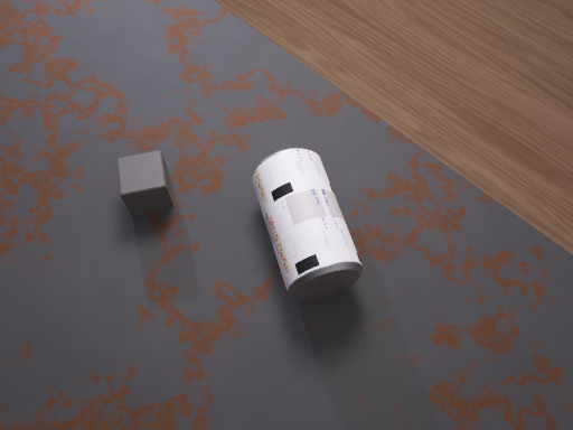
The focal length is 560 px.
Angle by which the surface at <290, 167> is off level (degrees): 3
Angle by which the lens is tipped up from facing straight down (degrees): 28
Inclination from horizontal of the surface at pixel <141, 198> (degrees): 90
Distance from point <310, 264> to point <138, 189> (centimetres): 17
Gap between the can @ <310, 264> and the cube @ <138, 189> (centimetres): 8
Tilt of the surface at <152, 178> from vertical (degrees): 90
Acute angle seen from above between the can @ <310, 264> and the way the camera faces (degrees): 16
